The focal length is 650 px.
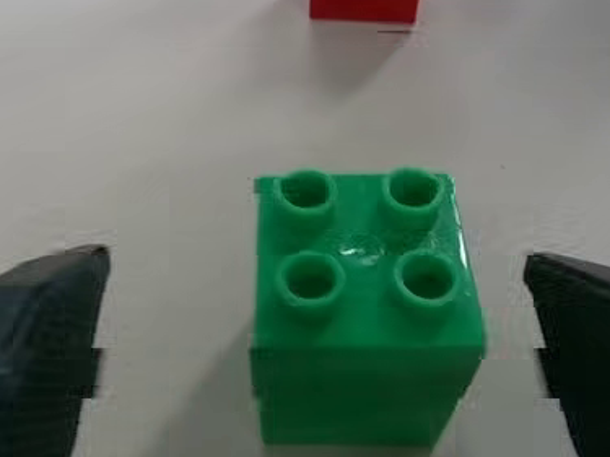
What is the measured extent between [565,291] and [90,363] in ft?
0.230

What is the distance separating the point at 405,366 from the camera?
0.090 metres

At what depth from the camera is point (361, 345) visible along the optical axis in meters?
0.086

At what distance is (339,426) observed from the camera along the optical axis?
0.352 ft

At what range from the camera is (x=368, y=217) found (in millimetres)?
98

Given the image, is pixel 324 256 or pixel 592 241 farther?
pixel 592 241

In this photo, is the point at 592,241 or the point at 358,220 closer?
the point at 358,220

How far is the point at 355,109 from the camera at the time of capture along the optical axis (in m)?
0.178

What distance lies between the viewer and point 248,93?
18.4cm

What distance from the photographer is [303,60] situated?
0.630 ft

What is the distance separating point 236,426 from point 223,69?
11.2 centimetres

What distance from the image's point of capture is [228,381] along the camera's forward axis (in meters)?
0.125

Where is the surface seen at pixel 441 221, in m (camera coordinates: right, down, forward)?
(0.020, -0.001, 0.097)

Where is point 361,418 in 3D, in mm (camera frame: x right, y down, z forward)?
(9, 31, 104)

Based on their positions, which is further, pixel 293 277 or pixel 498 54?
pixel 498 54

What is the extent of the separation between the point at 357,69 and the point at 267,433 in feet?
0.378

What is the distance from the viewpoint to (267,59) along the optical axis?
0.193 meters

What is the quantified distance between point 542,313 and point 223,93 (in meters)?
0.115

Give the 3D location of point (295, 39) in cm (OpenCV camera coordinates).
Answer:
(-0.3, -5.9, 19.9)

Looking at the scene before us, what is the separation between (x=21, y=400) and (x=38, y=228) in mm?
93

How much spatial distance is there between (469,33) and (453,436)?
12.9 centimetres
